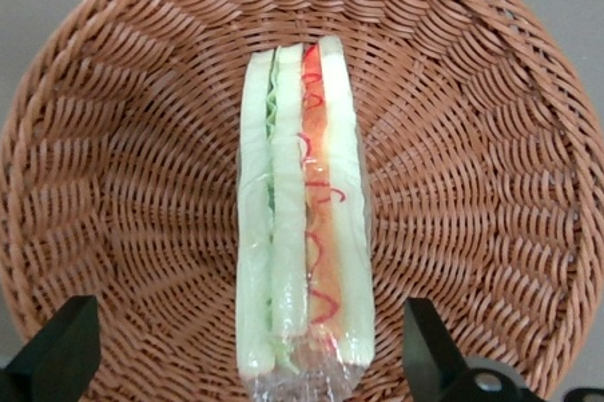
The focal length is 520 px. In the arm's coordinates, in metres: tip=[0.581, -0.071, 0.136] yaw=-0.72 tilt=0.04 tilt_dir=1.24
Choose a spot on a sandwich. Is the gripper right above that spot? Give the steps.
Sandwich: pixel (305, 226)
Spot straight below the gripper: (259, 283)
Error right in the image: about 0.016 m
Error up in the image: about 0.017 m
Image right, in the arm's axes = (cos(yaw), sin(yaw)) = (cos(-0.72), sin(-0.72)) = (0.752, -0.659)
Image up, in the arm's axes = (-sin(yaw), cos(yaw)) = (0.659, 0.752)
Move = error right * image right + error up * image up = 0.016 * (0.752, -0.659) + 0.017 * (0.659, 0.752) = (0.023, 0.002) m
New position = tip + move = (0.581, -0.071) + (0.023, 0.002) = (0.604, -0.069) m
Length of the move = sqrt(0.023^2 + 0.002^2) = 0.023 m
Lined up (within 0.02 m)? 0.023 >= 0.02, so no
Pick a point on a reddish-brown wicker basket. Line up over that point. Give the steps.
Reddish-brown wicker basket: pixel (130, 79)
Spot straight below the gripper: (259, 283)
Error right in the image: about -0.074 m
Error up in the image: about 0.069 m
Image right, in the arm's axes = (cos(yaw), sin(yaw)) = (cos(-0.72), sin(-0.72)) = (0.752, -0.659)
Image up, in the arm's axes = (-sin(yaw), cos(yaw)) = (0.659, 0.752)
Move = error right * image right + error up * image up = -0.074 * (0.752, -0.659) + 0.069 * (0.659, 0.752) = (-0.010, 0.101) m
New position = tip + move = (0.581, -0.071) + (-0.010, 0.101) = (0.571, 0.030) m
Length of the move = sqrt((-0.010)^2 + 0.101^2) = 0.101 m
Already lined up (within 0.02 m)? 0.101 >= 0.02, so no
